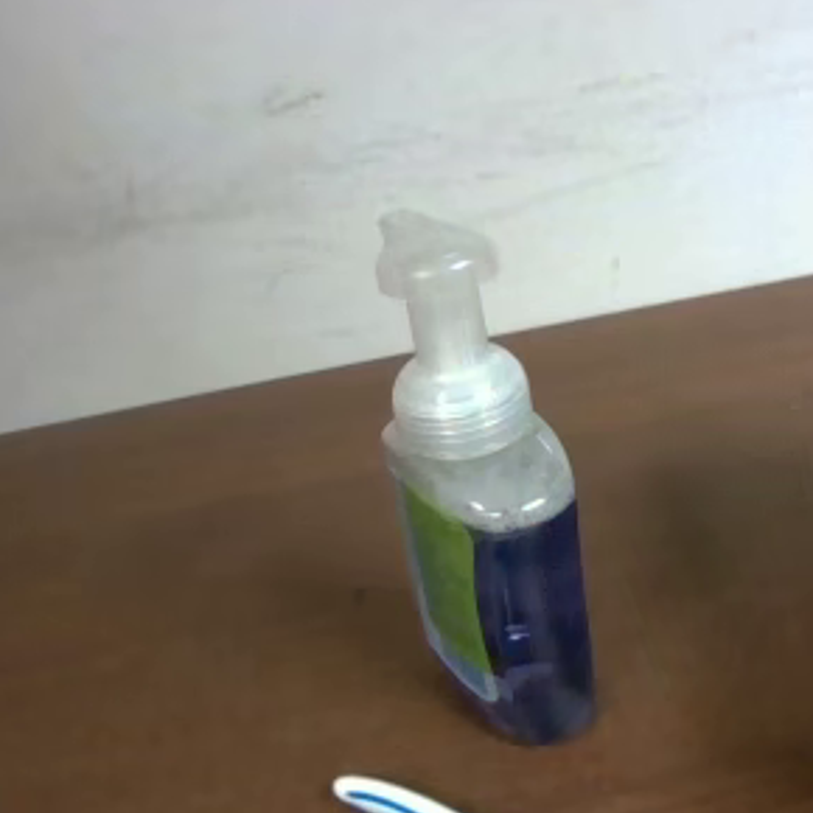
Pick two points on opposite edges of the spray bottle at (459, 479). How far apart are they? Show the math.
Actual size ≈ 5.0 cm
Endpoints: (400, 493), (564, 457)
Size in the image = √((564 - 400)² + (493 - 457)²) = 168 px
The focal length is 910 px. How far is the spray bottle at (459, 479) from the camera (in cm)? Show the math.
Depth = focal length · actual size / size in the image = 910 · 5.0 / 168 = 27.1 cm
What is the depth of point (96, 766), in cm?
34.8
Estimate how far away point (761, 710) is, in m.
0.314
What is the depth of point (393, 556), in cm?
43.0
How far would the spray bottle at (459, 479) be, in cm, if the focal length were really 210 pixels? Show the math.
Depth = focal length · actual size / size in the image = 210 · 5.0 / 168 = 6.2 cm
